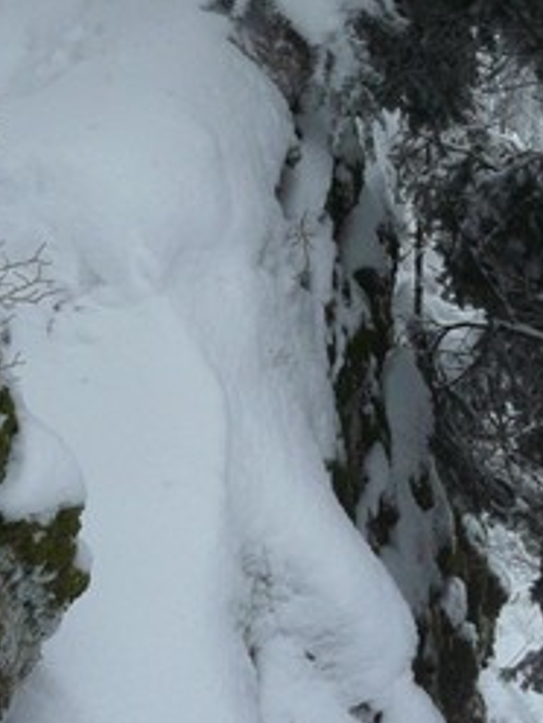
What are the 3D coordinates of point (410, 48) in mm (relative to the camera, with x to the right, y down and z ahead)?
(579, -1309, 5385)

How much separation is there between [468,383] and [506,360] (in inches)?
18.8

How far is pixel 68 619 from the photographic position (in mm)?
3839

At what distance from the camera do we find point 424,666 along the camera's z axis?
5.74m

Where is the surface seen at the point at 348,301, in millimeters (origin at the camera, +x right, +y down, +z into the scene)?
(337, -269, 5788)

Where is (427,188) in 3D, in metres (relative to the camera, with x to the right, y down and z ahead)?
(0.81, -0.91, 6.81)

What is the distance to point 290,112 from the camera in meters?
5.47

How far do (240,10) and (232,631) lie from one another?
2.32 metres

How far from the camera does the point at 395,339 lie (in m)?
6.64

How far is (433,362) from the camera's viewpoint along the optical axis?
691 centimetres

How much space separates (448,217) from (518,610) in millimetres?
6446

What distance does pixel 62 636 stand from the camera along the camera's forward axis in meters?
3.79

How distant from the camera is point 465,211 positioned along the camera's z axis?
6.54 metres

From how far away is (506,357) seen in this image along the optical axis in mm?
6361

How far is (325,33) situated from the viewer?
456 centimetres
